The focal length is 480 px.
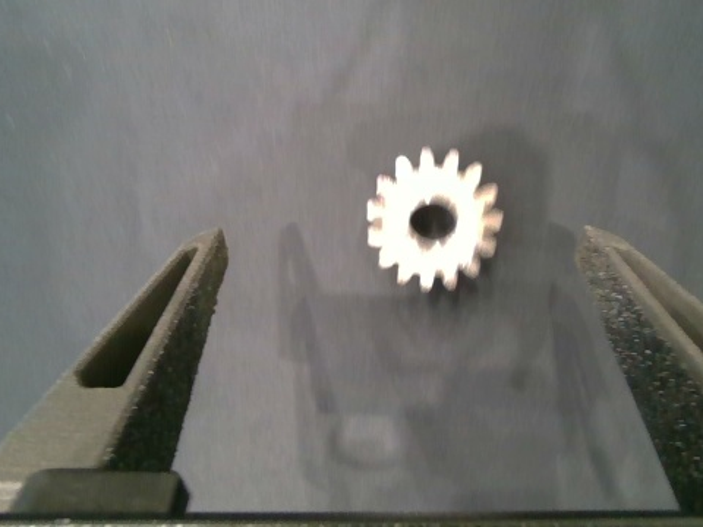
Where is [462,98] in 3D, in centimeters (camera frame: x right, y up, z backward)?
(3.8, 5.7, -16.5)

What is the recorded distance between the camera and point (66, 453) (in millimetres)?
66

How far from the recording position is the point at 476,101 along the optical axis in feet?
0.538

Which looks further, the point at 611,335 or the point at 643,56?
the point at 643,56

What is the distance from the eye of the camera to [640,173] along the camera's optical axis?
16.0 cm

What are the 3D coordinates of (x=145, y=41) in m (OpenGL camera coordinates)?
(-0.077, 0.084, -0.179)

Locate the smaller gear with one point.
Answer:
(435, 220)

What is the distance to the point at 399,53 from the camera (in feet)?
0.543

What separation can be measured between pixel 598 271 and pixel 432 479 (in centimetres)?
11.8

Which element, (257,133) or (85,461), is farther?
(257,133)

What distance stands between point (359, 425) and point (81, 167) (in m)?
0.152

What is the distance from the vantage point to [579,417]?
0.579 feet

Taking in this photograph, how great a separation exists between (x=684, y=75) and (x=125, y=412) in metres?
0.185

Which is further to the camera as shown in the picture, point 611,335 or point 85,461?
point 611,335

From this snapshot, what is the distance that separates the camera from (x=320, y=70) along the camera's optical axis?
0.171 m

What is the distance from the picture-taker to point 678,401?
0.083 m

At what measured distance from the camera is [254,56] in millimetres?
174
